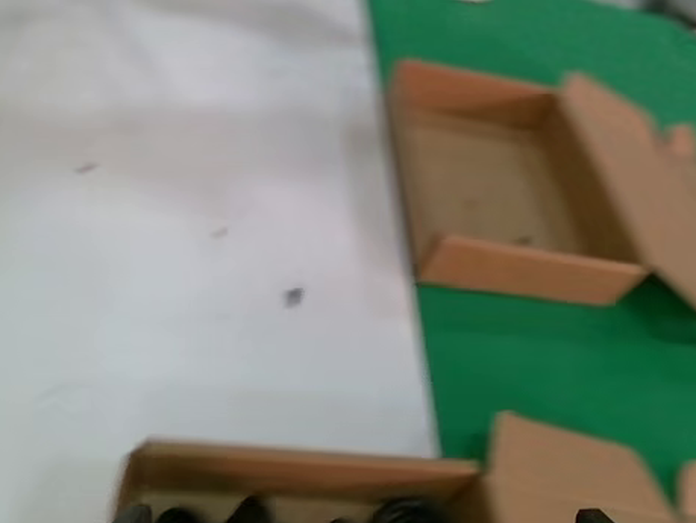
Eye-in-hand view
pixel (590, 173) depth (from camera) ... 22.2in
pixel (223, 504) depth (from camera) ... 12.5in
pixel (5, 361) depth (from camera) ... 13.3in
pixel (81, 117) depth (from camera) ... 19.1in
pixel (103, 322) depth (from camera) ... 14.7in
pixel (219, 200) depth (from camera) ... 18.4in
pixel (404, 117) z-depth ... 21.2in
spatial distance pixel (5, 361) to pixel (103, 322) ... 2.4in
